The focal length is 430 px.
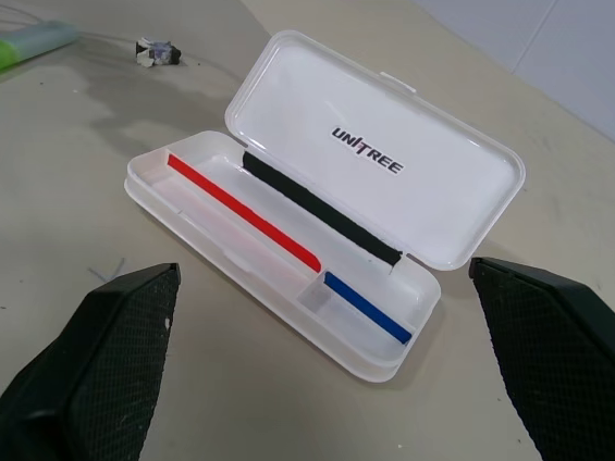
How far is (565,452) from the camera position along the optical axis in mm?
68

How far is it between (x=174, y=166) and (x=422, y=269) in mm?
174

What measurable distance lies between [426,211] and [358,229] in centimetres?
4.6

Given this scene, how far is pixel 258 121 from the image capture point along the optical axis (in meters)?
0.311

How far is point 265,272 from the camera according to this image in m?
0.246

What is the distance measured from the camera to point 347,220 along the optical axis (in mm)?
290

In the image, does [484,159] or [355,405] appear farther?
[484,159]

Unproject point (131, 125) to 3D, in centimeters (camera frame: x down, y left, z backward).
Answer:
(-8.0, 13.4, -32.5)

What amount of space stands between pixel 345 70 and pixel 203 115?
0.427 feet

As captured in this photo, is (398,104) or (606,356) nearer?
(606,356)

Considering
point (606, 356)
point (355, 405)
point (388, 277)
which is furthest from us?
point (388, 277)

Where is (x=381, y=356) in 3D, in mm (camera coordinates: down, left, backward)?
(66, -39, -225)

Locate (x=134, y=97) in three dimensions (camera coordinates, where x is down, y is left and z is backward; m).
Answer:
(-0.110, 0.143, -0.353)

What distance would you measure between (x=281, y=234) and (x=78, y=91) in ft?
0.705

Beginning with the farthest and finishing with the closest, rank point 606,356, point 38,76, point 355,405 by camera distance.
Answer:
point 38,76 → point 355,405 → point 606,356

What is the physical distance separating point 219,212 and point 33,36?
241mm

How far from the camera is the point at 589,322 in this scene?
0.066m

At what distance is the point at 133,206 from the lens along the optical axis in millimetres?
258

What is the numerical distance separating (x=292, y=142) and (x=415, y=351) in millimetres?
162

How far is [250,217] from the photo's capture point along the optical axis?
0.269m

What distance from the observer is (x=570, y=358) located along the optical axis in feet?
0.223

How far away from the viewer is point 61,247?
0.219 meters

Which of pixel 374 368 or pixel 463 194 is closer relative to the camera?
pixel 374 368
